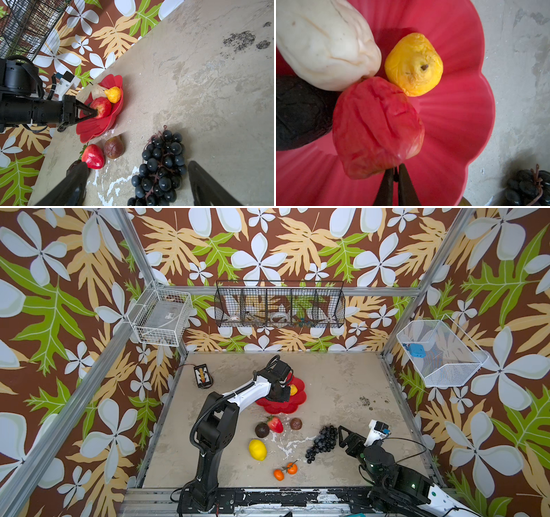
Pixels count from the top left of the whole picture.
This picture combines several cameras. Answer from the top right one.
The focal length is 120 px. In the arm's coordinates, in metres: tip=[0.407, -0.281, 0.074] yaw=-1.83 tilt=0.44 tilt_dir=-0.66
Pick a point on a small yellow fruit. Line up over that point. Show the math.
Small yellow fruit: pixel (414, 63)
Going straight down, the gripper lands at: (385, 144)
Error right in the picture ≈ 0.016 m
Error up in the picture ≈ 0.080 m
Picture right, in the arm's axes = (cos(yaw), sin(yaw)) = (cos(-1.83), sin(-1.83)) = (-0.256, -0.967)
Picture up, in the arm's axes = (-sin(yaw), cos(yaw)) = (0.967, -0.256)
Move = error right × picture right + error up × picture up = 0.016 × (-0.256, -0.967) + 0.080 × (0.967, -0.256) = (0.073, -0.036) m
New position = tip + move = (0.407, -0.281) + (0.073, -0.036) = (0.480, -0.317) m
Length of the move = √(0.073² + (-0.036)²) = 0.081 m
Lined up before the move (within 0.02 m)? 0.081 ≥ 0.02, so no
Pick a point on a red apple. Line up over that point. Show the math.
Red apple: pixel (377, 125)
Going straight down, the gripper lands at: (385, 144)
Error right in the picture ≈ -0.013 m
Error up in the picture ≈ 0.038 m
Picture right, in the arm's axes = (cos(yaw), sin(yaw)) = (cos(-1.83), sin(-1.83)) = (-0.256, -0.967)
Picture up, in the arm's axes = (-sin(yaw), cos(yaw)) = (0.967, -0.256)
Move = error right × picture right + error up × picture up = -0.013 × (-0.256, -0.967) + 0.038 × (0.967, -0.256) = (0.040, 0.003) m
New position = tip + move = (0.407, -0.281) + (0.040, 0.003) = (0.447, -0.278) m
Length of the move = √(0.040² + 0.003²) = 0.040 m
Lined up before the move (within 0.02 m)? 0.040 ≥ 0.02, so no
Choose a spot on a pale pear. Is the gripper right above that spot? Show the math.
Pale pear: pixel (319, 41)
Going straight down, the gripper lands at: (385, 144)
Error right in the picture ≈ -0.046 m
Error up in the picture ≈ 0.085 m
Picture right, in the arm's axes = (cos(yaw), sin(yaw)) = (cos(-1.83), sin(-1.83)) = (-0.256, -0.967)
Picture up, in the arm's axes = (-sin(yaw), cos(yaw)) = (0.967, -0.256)
Move = error right × picture right + error up × picture up = -0.046 × (-0.256, -0.967) + 0.085 × (0.967, -0.256) = (0.094, 0.023) m
New position = tip + move = (0.407, -0.281) + (0.094, 0.023) = (0.501, -0.258) m
Length of the move = √(0.094² + 0.023²) = 0.097 m
Lined up (within 0.02 m)? 0.097 ≥ 0.02, so no
